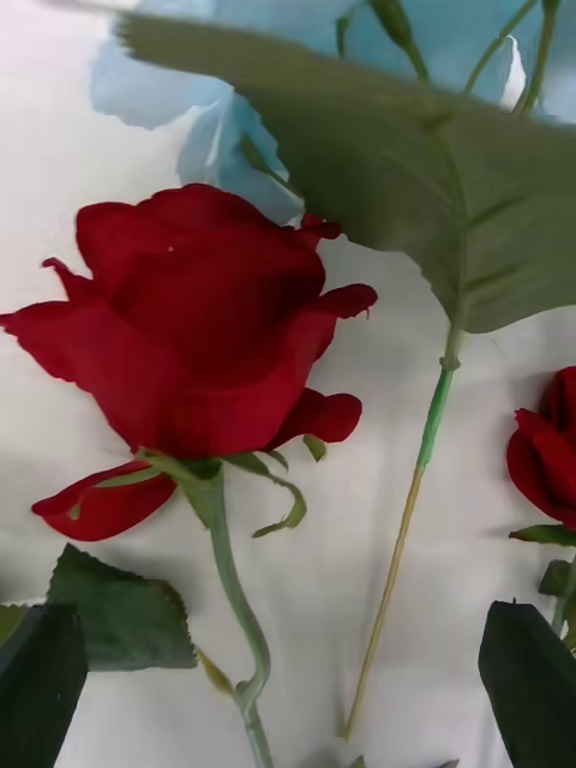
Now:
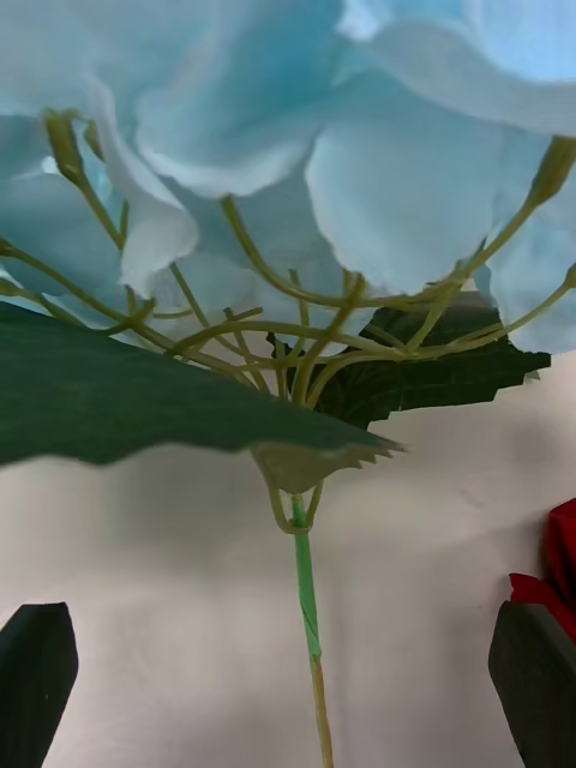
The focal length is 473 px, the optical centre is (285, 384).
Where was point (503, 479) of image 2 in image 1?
[528, 340]
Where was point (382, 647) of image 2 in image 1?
[408, 446]
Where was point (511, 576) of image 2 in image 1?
[519, 411]
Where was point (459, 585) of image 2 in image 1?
[474, 413]
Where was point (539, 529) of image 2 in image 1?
[542, 386]
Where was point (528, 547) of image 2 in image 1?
[530, 398]
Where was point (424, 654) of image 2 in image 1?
[436, 458]
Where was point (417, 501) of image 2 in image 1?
[461, 340]
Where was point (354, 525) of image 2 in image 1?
[411, 347]
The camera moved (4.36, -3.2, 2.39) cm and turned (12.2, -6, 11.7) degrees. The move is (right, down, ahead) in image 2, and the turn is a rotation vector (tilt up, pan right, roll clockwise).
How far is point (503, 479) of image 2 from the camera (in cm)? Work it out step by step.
Match in image 1: (528, 340)
Lens distortion: small
With the camera's turn undone = (528, 340) rotated by (-12.2, 6, -11.7) degrees = (587, 384)
Disparity in y = 384 - 479 = -95 px
Pixels from centre = 384 - 384 = 0 px
Depth = (focal length × move down - pixels from centre × move ahead) / disparity = (473 × (-3.2) - 0 × 2.39) / (-95) = (-1513.6 - 0) / (-95) = -1513.6 / (-95) = 15.9 cm
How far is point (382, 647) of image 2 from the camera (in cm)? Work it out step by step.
Match in image 1: (408, 446)
Lens distortion: small
With the camera's turn undone = (408, 446) rotated by (-12.2, 6, -11.7) degrees = (492, 522)
Disparity in y = 522 - 647 = -125 px
Pixels from centre = 522 - 384 = 138 px
Depth = (focal length × move down - pixels from centre × move ahead) / disparity = (473 × (-3.2) - 138 × 2.39) / (-125) = (-1513.6 - 329.82) / (-125) = -1843.42 / (-125) = 14.7 cm
